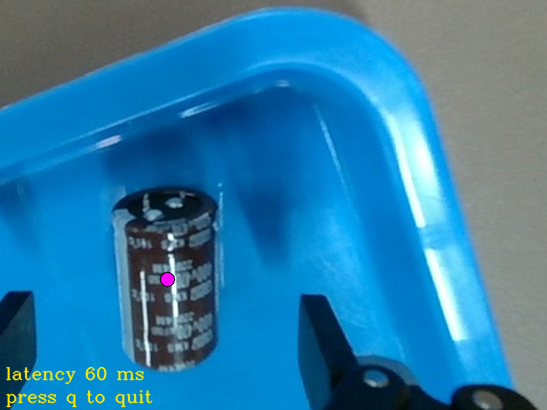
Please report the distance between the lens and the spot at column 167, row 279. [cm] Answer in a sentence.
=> In this image, the depth of the spot at column 167, row 279 is roughly 14.8 cm.
